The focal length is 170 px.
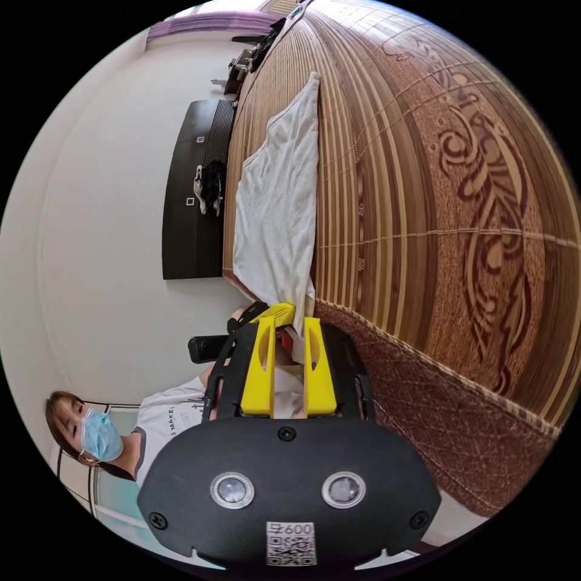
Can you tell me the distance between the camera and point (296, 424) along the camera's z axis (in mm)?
45
